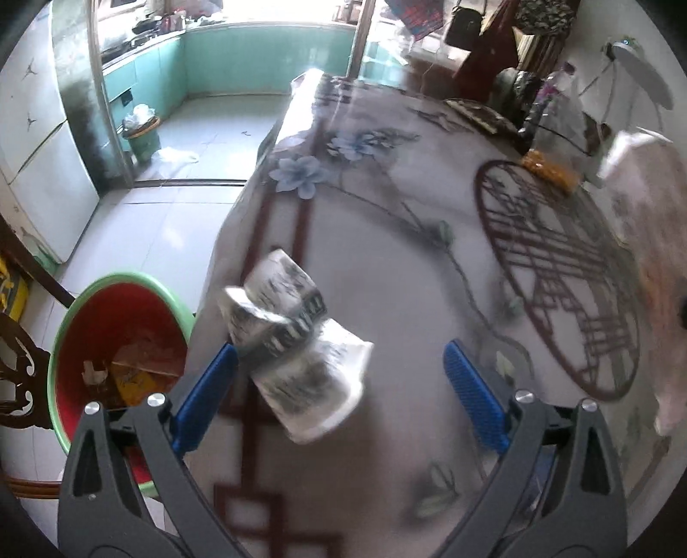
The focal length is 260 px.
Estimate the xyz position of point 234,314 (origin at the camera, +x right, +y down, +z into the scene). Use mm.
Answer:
(-51, 21, 117)

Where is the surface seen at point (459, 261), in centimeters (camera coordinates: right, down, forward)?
(10.2, -0.7, 21.6)

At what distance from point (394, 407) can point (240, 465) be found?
0.321 ft

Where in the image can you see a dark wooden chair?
(17,374)

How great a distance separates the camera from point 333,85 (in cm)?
40.9

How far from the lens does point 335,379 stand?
0.11 metres

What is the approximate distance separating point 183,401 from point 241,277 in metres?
0.11

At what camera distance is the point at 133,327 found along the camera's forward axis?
0.26m

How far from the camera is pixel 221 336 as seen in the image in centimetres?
14.8

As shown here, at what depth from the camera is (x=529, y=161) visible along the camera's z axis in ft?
1.25

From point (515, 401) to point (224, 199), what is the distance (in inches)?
53.55

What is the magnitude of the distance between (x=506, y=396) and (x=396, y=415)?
87mm

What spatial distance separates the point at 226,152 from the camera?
141.6cm

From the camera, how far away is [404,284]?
0.633 ft

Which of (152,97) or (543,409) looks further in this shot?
(152,97)

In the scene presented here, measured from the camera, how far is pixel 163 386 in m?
0.26

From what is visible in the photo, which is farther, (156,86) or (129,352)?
(156,86)

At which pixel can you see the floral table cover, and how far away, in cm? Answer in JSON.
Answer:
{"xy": [387, 258], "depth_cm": 20.4}

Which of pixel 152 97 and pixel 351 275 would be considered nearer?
pixel 351 275
